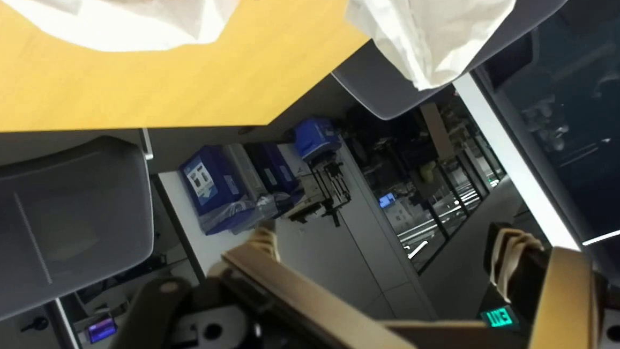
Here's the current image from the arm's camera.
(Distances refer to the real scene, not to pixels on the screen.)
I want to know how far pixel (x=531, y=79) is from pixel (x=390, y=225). 2.601 meters.
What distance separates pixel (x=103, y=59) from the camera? 0.508 meters.
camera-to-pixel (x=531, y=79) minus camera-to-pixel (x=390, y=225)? -2.038 meters.
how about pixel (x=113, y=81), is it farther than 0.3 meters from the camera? Yep.
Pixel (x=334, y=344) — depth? 0.078 meters.
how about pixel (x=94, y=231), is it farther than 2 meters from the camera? Nope.
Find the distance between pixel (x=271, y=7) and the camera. 0.582 meters.
